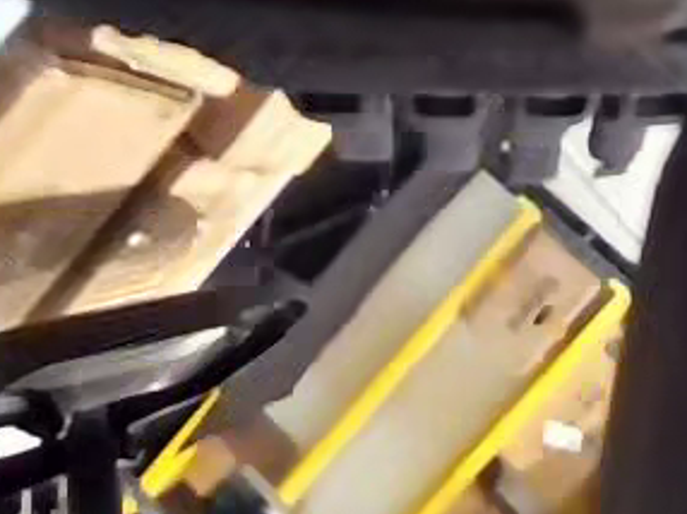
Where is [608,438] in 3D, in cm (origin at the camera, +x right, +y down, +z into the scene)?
(2.5, 1.8, 6.6)

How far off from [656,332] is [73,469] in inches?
18.57

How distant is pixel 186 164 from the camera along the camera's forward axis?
1.817 feet

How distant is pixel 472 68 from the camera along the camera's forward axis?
0.076 m

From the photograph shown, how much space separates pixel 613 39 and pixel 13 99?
16.24 inches

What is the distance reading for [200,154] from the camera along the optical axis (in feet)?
1.825

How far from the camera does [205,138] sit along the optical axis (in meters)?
0.556

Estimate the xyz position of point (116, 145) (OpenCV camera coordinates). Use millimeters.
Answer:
(-141, -73, 497)

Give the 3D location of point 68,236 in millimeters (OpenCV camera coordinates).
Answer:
(-181, -15, 538)

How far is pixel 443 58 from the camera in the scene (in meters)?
0.074

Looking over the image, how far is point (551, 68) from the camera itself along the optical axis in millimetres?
73

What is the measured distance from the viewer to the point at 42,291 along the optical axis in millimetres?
567

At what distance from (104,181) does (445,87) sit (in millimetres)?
464

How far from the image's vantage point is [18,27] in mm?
406

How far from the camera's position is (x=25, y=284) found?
54.8 cm
